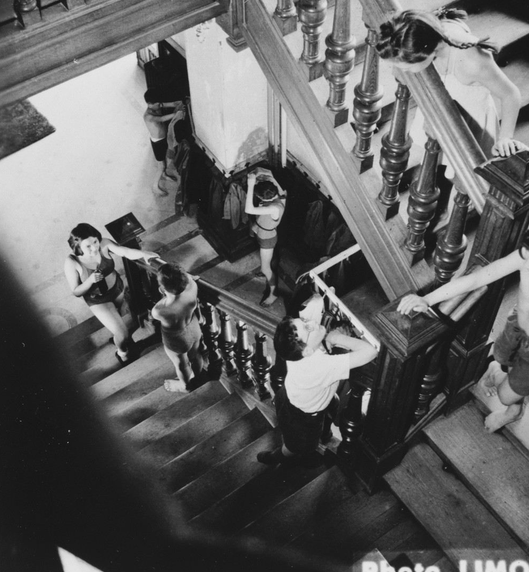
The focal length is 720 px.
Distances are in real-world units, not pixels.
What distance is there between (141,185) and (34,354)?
8.18ft

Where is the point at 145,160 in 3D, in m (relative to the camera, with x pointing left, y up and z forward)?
(1.31, 1.38, 7.98)

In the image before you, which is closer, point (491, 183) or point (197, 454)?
point (491, 183)

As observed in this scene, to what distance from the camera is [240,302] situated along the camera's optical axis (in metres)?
3.94

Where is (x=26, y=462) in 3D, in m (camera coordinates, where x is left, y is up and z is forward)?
(1.50, -1.11, 4.57)

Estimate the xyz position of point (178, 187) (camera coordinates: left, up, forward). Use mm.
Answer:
(873, 994, 7330)

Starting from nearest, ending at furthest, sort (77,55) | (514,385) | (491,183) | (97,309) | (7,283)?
1. (491,183)
2. (514,385)
3. (77,55)
4. (97,309)
5. (7,283)

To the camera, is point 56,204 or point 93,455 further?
point 56,204

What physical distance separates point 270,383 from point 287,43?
1.94 m

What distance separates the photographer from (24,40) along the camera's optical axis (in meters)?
4.06

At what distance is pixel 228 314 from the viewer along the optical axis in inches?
166

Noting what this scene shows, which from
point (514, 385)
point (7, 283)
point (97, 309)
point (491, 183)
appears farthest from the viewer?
point (7, 283)

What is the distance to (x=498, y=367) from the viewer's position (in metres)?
3.78

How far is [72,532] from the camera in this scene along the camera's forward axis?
4.15 m

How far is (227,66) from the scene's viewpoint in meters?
6.05

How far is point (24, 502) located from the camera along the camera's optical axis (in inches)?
170

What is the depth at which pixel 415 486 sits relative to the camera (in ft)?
12.6

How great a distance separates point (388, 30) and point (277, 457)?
2372mm

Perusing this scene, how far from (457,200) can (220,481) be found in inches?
83.7

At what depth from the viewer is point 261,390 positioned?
455 cm

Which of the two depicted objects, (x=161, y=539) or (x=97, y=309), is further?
(x=97, y=309)

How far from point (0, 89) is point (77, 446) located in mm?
2271

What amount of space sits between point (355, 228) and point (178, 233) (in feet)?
11.6
